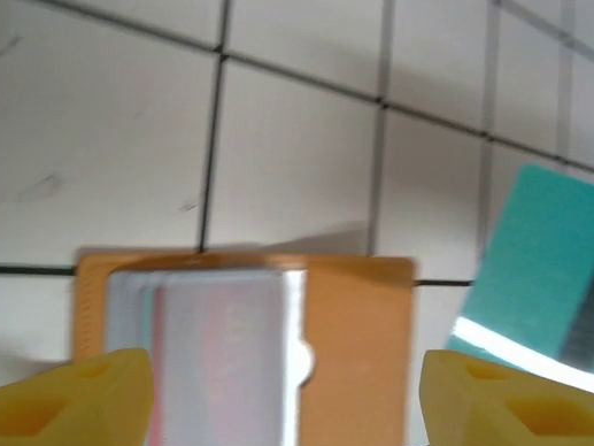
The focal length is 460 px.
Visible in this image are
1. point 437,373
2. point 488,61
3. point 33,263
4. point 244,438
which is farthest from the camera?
point 488,61

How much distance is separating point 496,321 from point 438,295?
0.132m

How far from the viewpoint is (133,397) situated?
8.5 cm

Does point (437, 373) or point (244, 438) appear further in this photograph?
point (244, 438)

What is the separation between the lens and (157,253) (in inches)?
7.33

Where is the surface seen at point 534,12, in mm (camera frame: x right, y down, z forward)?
(181, -161, 343)

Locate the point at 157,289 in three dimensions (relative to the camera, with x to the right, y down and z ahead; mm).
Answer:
(-54, 25, 175)

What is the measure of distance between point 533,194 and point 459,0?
200 mm

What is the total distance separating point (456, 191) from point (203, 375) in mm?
195

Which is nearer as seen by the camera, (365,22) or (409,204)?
(365,22)

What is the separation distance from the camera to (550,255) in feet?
0.493

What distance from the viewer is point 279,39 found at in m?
0.217

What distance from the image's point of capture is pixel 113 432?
76 millimetres

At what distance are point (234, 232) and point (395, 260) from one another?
3.31 inches

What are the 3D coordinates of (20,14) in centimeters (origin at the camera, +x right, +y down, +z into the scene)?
(-10.0, -7.5, 15.6)

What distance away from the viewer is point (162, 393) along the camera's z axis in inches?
6.91

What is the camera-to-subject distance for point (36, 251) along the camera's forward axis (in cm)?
16.1

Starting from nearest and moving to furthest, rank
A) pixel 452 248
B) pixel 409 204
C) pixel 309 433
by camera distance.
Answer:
1. pixel 309 433
2. pixel 409 204
3. pixel 452 248

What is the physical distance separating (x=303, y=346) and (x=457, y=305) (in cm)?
12.7

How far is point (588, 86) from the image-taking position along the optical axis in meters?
0.391

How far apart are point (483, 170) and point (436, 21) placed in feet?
0.335

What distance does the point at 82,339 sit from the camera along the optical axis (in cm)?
16.5

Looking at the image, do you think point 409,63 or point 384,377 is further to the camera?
point 409,63
